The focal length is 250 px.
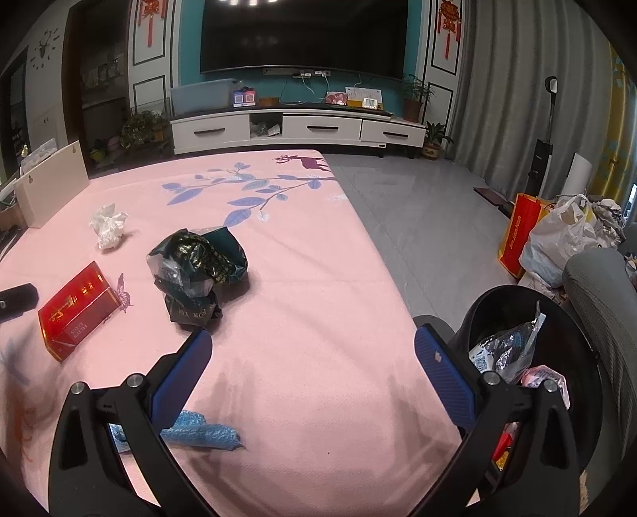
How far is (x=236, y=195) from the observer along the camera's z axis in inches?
12.02

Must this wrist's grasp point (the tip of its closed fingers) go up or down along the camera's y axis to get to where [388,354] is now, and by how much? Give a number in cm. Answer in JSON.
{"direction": "down", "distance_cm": 2.8}

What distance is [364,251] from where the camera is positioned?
232mm

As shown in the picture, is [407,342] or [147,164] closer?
[407,342]

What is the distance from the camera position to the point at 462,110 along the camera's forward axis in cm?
180.7

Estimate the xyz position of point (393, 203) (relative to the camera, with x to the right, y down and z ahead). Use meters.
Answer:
(0.405, -0.288, 1.226)

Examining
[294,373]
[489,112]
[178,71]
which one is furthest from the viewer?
[489,112]

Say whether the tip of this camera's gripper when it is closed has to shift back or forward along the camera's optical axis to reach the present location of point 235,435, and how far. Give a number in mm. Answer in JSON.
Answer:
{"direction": "back", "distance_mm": 32}

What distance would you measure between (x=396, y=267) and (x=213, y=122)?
1535 mm

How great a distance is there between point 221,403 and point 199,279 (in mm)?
77

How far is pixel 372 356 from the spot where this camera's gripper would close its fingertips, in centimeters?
5.0

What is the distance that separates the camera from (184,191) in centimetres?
31.8

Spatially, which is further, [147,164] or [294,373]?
[147,164]

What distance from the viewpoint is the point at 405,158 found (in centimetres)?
193.6

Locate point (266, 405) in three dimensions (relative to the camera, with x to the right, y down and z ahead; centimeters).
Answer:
(-2.9, 8.4, 12.0)

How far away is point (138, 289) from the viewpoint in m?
0.174

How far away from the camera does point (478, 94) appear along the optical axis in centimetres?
154.1

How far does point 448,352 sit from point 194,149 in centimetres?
192.1

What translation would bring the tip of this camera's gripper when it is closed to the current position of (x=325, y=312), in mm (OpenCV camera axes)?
(5, 3, 46)

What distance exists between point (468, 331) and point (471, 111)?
2575mm

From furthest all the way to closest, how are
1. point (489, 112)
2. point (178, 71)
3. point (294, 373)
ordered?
point (489, 112) → point (178, 71) → point (294, 373)

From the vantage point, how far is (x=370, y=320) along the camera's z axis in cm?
17.2

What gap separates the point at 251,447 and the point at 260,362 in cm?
5.6

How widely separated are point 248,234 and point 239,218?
0.036 metres

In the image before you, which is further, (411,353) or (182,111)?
(182,111)

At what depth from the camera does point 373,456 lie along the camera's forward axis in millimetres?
98

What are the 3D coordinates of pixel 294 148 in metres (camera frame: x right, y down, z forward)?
(-0.162, -0.836, 1.721)
